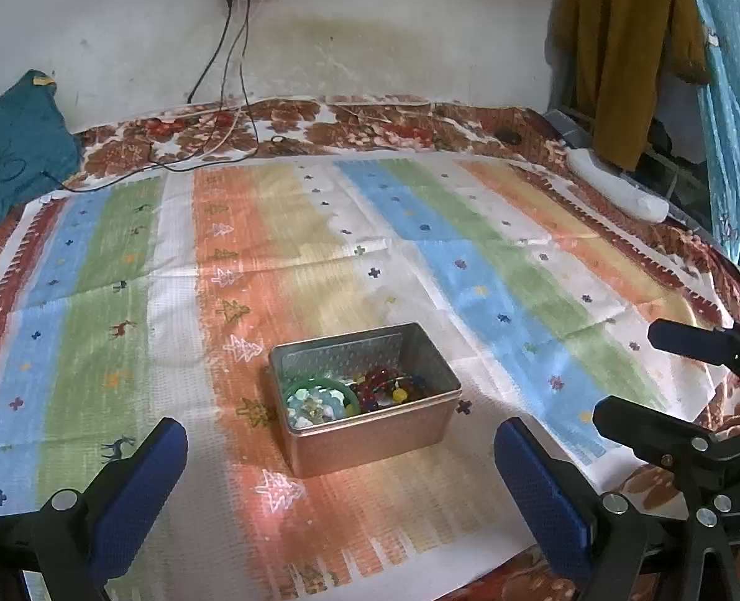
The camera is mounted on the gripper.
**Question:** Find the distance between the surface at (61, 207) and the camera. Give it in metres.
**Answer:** 0.575

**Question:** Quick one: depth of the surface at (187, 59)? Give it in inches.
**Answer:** 33.6

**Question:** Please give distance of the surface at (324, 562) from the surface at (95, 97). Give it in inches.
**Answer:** 49.3

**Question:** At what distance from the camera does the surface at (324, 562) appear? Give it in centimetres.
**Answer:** 22.0

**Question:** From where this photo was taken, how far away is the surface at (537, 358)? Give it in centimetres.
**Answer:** 42.5

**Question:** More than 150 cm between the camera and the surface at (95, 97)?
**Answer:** No.

